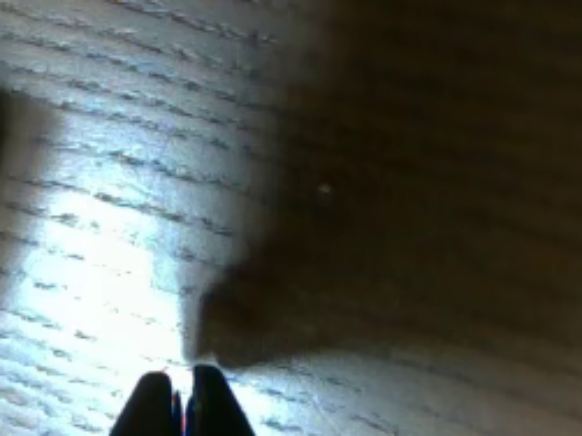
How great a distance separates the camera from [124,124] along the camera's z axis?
0.093 m

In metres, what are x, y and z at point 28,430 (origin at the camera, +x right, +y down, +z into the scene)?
(-0.040, 0.032, 0.111)

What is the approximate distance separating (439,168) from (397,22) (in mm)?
18

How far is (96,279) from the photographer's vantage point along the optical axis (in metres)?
0.101

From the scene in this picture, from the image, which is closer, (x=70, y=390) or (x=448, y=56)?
(x=448, y=56)

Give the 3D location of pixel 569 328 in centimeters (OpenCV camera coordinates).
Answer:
(3.3, 1.3, 9.8)

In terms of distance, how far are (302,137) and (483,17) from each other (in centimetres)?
2.4

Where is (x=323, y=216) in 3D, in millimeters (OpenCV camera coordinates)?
(4, 0, 96)

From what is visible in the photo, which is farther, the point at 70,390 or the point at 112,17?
the point at 70,390

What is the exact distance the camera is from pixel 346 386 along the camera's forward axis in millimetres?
104

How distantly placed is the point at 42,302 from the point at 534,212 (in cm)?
6.5

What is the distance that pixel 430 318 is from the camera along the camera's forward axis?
0.326 feet

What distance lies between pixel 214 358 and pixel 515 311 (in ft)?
0.127

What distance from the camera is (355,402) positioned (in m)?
0.104

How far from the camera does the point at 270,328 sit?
0.333 ft

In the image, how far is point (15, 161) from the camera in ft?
0.315

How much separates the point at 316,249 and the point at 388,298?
1.1cm

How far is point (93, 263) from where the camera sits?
101 mm

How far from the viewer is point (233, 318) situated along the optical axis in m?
0.102
